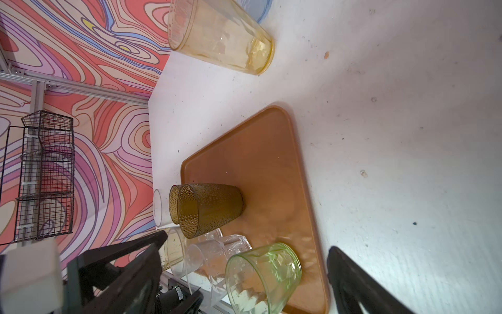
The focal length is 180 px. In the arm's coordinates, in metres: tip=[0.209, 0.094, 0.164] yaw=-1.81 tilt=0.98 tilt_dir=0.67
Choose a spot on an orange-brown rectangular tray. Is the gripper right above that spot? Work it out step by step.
Orange-brown rectangular tray: at (251, 159)
Going straight down, the gripper lands at: (344, 211)
Offset right in the picture ≈ -0.143 m
Offset up in the picture ≈ 0.059 m
Picture right, in the arm's axes = (cos(yaw), sin(yaw)) = (cos(-1.81), sin(-1.81)) = (-0.237, -0.972)
Picture up, in the arm's axes = (-sin(yaw), cos(yaw)) = (0.972, -0.237)
Move = offset right · picture right + offset up · picture up = -0.143 · (-0.237, -0.972) + 0.059 · (0.972, -0.237) = (0.091, 0.125) m
New position = tip + move = (0.209, 0.094) + (0.091, 0.125) = (0.300, 0.219) m
Distance to move = √(0.091² + 0.125²) = 0.155 m
Lined up (within 0.02 m)? 0.155 ≥ 0.02, so no
